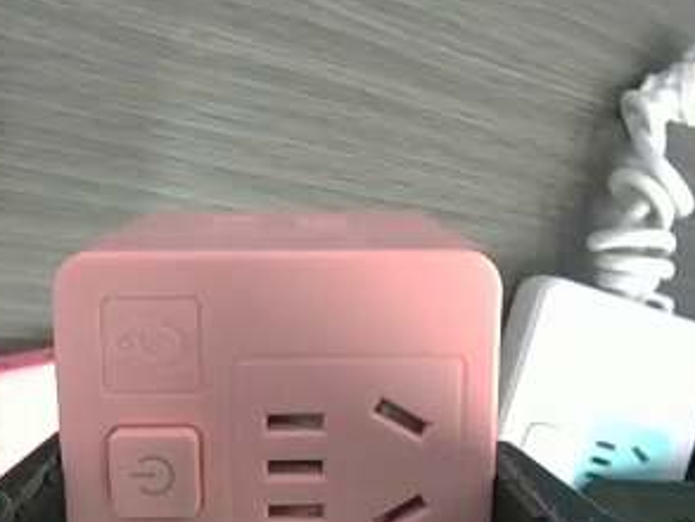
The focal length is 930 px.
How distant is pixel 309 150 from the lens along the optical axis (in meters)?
0.306

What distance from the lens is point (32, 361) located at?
245mm

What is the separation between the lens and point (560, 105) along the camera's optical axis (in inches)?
14.70

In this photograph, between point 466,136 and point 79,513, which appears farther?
point 466,136

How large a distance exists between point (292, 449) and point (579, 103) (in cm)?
29.1

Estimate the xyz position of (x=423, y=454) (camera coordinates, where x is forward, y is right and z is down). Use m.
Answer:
(0.122, 0.010, 0.025)

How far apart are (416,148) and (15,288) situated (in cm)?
14.8

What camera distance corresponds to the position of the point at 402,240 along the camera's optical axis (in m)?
0.127

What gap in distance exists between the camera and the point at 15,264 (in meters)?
0.253

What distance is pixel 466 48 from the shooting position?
1.113 ft

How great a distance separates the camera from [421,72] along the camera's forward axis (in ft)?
1.079

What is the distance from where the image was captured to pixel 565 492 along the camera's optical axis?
11.2cm

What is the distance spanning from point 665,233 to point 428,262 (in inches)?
10.44

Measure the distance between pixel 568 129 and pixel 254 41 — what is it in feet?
0.481

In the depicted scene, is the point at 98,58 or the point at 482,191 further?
the point at 482,191

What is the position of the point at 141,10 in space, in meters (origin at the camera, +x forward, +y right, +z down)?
(0.265, -0.058, -0.070)

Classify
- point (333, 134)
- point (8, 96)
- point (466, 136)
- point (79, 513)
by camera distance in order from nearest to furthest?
1. point (79, 513)
2. point (8, 96)
3. point (333, 134)
4. point (466, 136)

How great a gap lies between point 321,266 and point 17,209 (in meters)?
0.160

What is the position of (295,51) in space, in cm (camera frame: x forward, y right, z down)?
(29.7, -1.7, -6.5)

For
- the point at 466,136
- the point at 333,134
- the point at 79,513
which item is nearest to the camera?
the point at 79,513

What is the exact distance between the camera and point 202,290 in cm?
11.7

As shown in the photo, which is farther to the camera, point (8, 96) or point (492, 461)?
point (8, 96)
